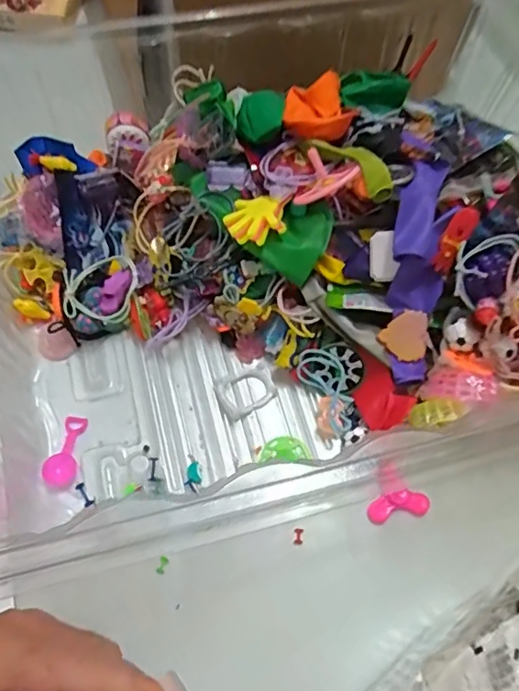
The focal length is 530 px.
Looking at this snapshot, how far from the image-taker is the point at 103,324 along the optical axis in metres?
0.395

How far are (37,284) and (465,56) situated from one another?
0.417 m

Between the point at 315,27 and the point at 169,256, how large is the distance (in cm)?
20.3

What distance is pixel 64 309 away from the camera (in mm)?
387

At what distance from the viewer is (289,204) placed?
14.68 inches

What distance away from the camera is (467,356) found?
13.37 inches

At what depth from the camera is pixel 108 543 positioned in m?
0.213

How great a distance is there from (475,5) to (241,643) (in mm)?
503

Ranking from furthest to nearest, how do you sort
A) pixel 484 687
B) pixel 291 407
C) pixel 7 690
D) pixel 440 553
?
1. pixel 291 407
2. pixel 440 553
3. pixel 484 687
4. pixel 7 690

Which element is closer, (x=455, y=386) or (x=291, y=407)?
(x=455, y=386)

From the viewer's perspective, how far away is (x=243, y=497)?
0.225m

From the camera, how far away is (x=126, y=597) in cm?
32.5

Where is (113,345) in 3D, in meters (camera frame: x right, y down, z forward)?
(-0.109, 0.000, 0.398)

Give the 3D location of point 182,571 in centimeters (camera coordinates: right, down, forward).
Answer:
(-4.8, 14.1, 33.1)

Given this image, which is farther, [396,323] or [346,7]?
[346,7]

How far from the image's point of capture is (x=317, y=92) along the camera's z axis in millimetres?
377

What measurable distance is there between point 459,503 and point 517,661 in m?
0.091

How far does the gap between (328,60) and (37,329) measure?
0.307 meters

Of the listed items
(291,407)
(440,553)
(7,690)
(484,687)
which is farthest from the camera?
(291,407)

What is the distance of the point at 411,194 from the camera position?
13.40 inches

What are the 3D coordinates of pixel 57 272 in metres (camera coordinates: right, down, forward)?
(-0.153, -0.055, 0.403)

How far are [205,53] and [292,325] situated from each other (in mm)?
213

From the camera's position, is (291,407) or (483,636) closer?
(483,636)
